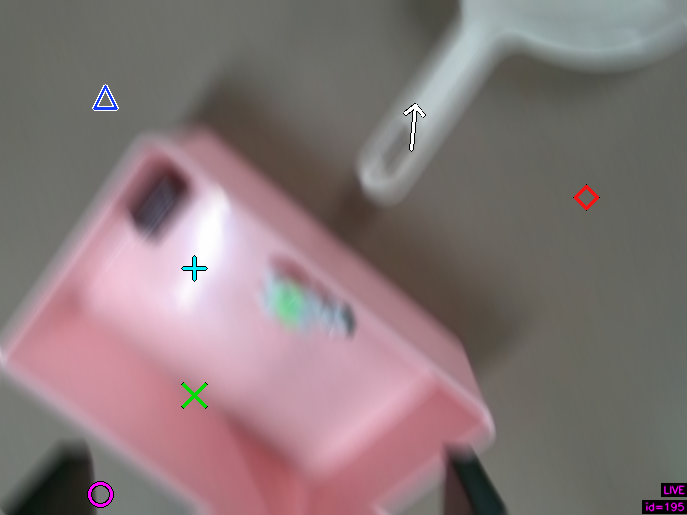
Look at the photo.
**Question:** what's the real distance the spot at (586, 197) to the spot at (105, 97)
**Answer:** 390 mm

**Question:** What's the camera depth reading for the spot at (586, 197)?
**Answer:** 476 mm

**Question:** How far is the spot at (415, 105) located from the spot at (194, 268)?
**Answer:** 237 mm

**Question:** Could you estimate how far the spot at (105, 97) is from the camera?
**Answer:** 470 mm

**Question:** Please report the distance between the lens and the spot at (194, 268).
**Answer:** 523 mm

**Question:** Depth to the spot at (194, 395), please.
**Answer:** 576 mm

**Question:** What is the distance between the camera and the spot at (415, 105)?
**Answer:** 434 mm

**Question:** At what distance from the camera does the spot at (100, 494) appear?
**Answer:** 636 mm

